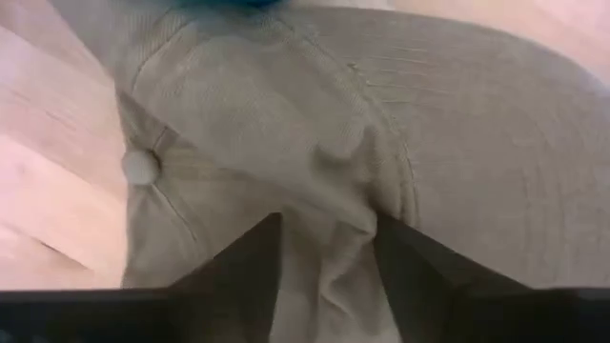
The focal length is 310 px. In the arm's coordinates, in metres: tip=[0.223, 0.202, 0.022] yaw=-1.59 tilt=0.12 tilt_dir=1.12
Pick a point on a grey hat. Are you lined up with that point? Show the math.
Grey hat: at (322, 114)
Going straight down, the gripper lands at: (333, 212)
Offset right in the picture ≈ -0.005 m
Offset up in the picture ≈ 0.037 m
Picture right, in the arm's axes = (cos(yaw), sin(yaw)) = (cos(-1.59), sin(-1.59)) = (-0.019, -1.000)
Picture up, in the arm's axes = (-sin(yaw), cos(yaw)) = (1.000, -0.019)
Move = offset right × picture right + offset up × picture up = -0.005 × (-0.019, -1.000) + 0.037 × (1.000, -0.019) = (0.037, 0.004) m
Goal = tip + move = (0.223, 0.202) + (0.037, 0.004) = (0.260, 0.206) m
Length of the move = √(0.037² + 0.004²) = 0.037 m
Lined up (within 0.02 m)? 0.037 ≥ 0.02, so no
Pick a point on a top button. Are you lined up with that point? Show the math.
Top button: at (140, 162)
Going straight down, the gripper lands at: (333, 212)
Offset right in the picture ≈ -0.080 m
Offset up in the picture ≈ 0.016 m
Picture right, in the arm's axes = (cos(yaw), sin(yaw)) = (cos(-1.59), sin(-1.59)) = (-0.019, -1.000)
Picture up, in the arm's axes = (-sin(yaw), cos(yaw)) = (1.000, -0.019)
Move = offset right × picture right + offset up × picture up = -0.080 × (-0.019, -1.000) + 0.016 × (1.000, -0.019) = (0.018, 0.080) m
Goal = tip + move = (0.223, 0.202) + (0.018, 0.080) = (0.241, 0.282) m
Length of the move = √(0.018² + 0.080²) = 0.082 m
Lined up (within 0.02 m)? 0.082 ≥ 0.02, so no
